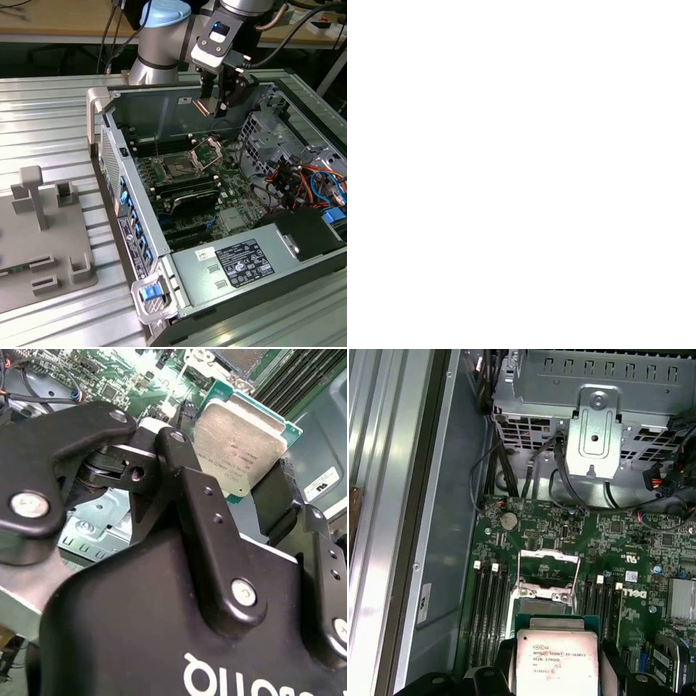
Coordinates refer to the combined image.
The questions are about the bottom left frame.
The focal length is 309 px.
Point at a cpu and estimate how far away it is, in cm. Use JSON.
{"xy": [235, 452], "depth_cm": 15.1}
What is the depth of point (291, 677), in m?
0.07
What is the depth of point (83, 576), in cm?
6.4
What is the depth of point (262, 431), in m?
0.15
